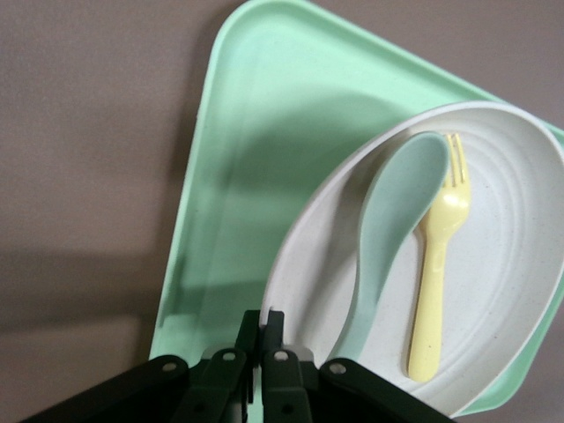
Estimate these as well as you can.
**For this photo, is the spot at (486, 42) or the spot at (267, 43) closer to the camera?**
spot at (267, 43)

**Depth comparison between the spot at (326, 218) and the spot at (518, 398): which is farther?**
spot at (518, 398)

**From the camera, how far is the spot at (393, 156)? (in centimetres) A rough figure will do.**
14

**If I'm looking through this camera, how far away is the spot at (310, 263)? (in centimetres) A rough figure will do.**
16

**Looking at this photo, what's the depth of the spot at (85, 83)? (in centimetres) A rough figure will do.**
14

